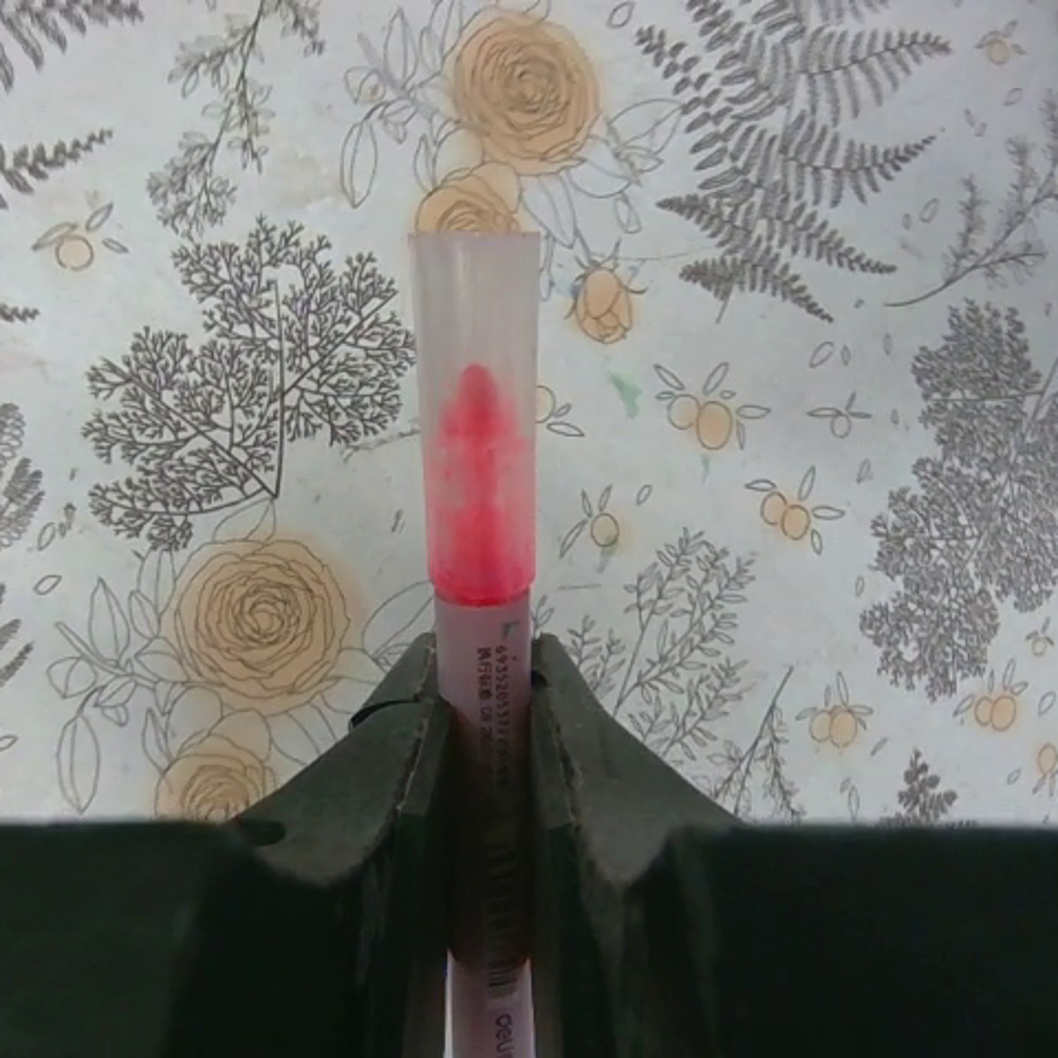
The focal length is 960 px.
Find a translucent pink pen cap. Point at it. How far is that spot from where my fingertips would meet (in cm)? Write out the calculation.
Where the fingertips would meet: at (491, 657), depth ≈ 14.9 cm
Translucent pink pen cap: at (477, 270), depth ≈ 9.8 cm
Ahead = object depth - fingertip depth = 9.8 - 14.9 = -5.1 cm
Right of the fingertips ≈ -0.1 cm
Down from the fingertips ≈ -4.6 cm
Distance = √(ahead² + right² + down²) = √((-5.1)² + (-0.1)² + (-4.6)²) = 6.9 cm
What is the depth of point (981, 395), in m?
0.288
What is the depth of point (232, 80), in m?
0.216
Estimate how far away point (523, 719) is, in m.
0.110
